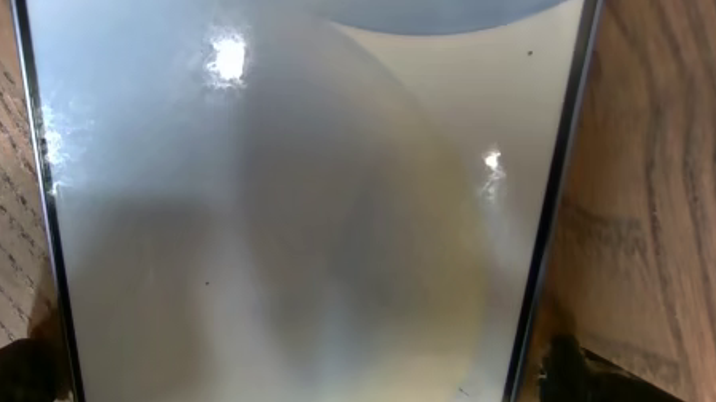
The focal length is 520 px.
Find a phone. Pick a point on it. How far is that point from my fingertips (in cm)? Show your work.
Where the fingertips would meet: pixel (299, 369), depth: about 9.5 cm
Phone: pixel (305, 59), depth: about 7.1 cm
Forward = object depth - fingertip depth = 7.1 - 9.5 = -2.4 cm
Right of the fingertips: about 0.1 cm
Down from the fingertips: about -5.1 cm
Straight-line distance = sqrt(forward^2 + right^2 + down^2) = sqrt((-2.4)^2 + 0.1^2 + (-5.1)^2) = 5.6 cm
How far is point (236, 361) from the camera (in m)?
0.09
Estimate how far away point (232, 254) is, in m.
0.08
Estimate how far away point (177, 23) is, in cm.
7.0
